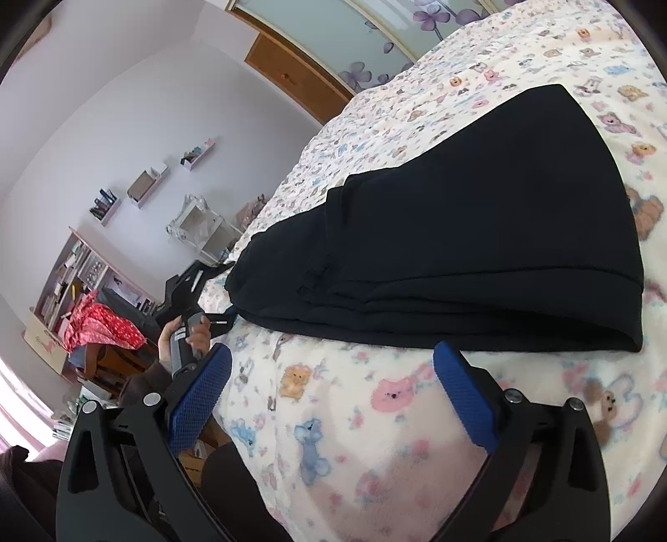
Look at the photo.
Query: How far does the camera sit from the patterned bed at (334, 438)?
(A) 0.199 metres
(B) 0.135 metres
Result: B
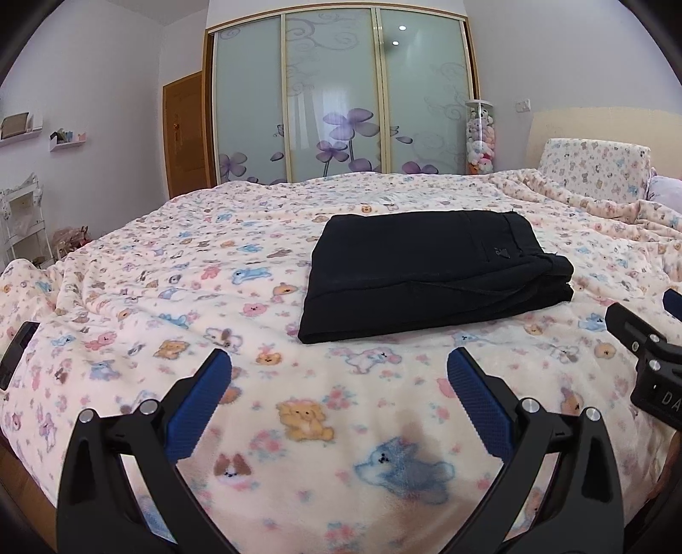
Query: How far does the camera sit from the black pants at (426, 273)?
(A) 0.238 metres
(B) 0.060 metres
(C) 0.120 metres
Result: A
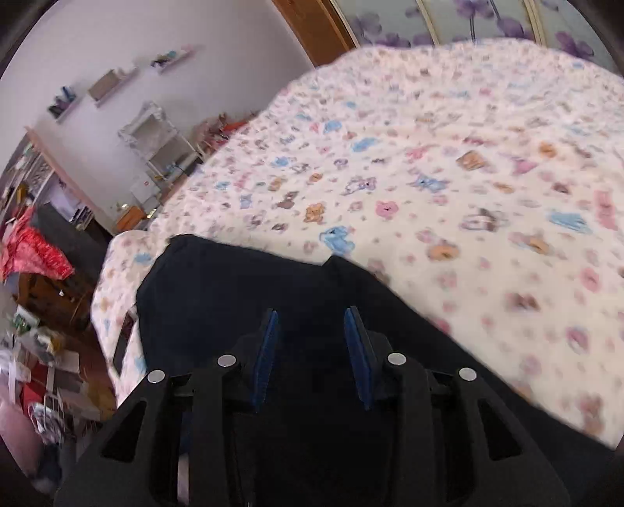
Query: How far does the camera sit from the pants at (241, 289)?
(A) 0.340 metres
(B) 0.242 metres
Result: B
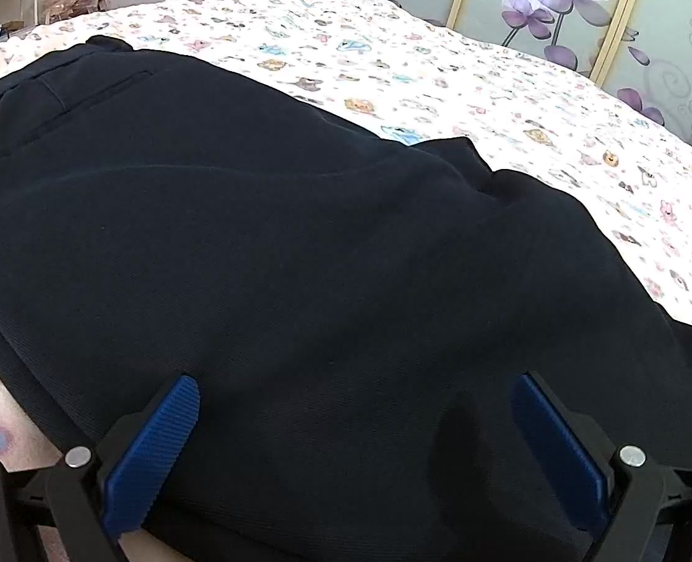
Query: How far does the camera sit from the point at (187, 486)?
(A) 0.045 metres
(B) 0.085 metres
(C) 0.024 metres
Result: B
